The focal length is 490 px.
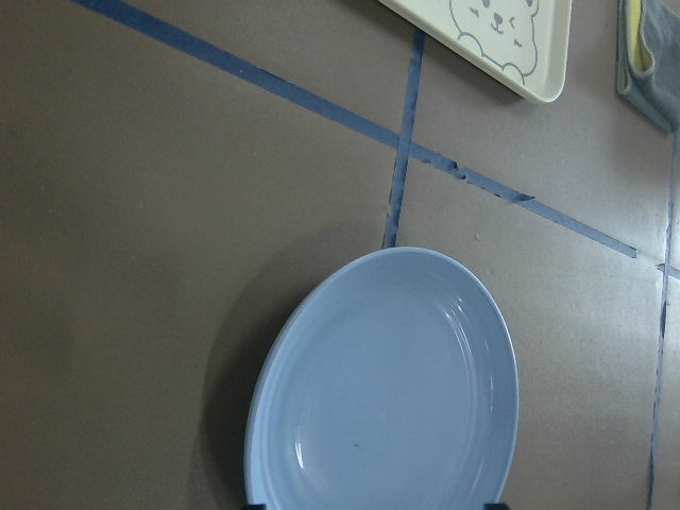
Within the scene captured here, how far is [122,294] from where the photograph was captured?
217mm

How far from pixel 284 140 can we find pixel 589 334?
33.3 centimetres

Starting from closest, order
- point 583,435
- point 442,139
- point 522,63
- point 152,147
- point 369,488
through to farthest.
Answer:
point 152,147 < point 369,488 < point 442,139 < point 522,63 < point 583,435

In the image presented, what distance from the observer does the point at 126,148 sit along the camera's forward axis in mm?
219

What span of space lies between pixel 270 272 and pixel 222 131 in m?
0.07

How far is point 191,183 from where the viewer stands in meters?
0.24

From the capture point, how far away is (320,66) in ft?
0.92

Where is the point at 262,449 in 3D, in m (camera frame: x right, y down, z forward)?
(-0.037, 0.092, 0.238)

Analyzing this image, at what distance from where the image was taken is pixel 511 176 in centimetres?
37.9

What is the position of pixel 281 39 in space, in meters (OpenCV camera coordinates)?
(-0.032, -0.117, 0.265)

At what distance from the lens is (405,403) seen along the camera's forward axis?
307mm

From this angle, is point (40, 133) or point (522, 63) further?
point (522, 63)

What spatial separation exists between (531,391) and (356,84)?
26.8 cm

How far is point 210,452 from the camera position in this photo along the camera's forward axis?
9.36 inches

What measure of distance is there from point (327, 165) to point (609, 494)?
0.41 meters

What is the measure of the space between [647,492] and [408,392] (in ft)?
1.19

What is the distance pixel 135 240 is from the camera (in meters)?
0.22

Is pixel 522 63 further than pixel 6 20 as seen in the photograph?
Yes

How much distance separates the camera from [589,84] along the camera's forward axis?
44.8 centimetres

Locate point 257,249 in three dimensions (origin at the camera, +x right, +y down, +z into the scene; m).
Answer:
(-0.043, -0.005, 0.255)

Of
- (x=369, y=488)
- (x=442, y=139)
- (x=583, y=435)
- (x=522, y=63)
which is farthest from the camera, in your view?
(x=583, y=435)

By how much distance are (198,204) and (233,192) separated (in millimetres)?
19

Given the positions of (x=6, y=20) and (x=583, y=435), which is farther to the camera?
(x=583, y=435)
